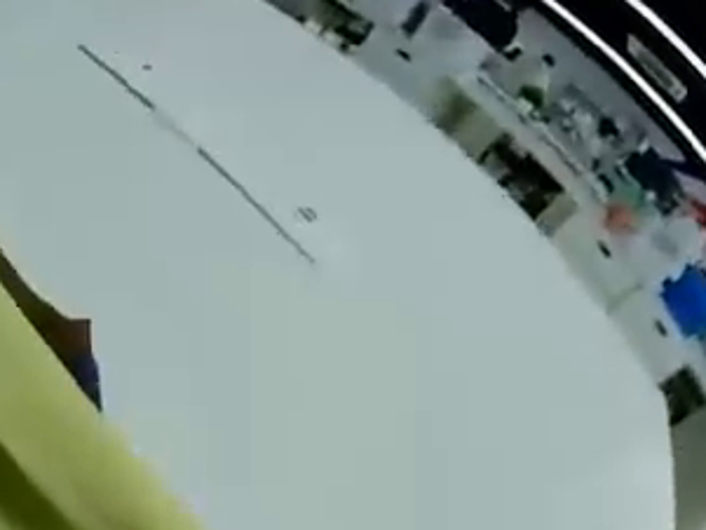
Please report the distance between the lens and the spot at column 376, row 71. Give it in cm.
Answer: 217
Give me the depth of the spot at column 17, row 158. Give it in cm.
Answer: 22
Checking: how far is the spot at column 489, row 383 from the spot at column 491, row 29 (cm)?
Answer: 435
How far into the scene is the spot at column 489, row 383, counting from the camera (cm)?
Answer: 34
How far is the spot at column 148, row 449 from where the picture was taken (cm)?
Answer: 15
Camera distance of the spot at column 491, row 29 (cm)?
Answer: 392
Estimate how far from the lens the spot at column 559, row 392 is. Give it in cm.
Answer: 42
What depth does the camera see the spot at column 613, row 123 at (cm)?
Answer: 531
